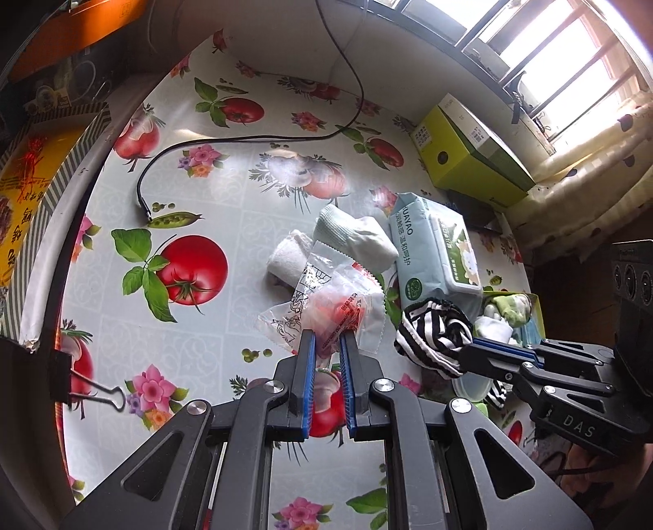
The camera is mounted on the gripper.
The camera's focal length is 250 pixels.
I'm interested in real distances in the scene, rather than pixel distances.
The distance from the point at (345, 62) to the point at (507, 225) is 20.5 inches.
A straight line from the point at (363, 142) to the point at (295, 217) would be 8.3 inches long.
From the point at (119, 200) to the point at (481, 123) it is 21.1 inches.
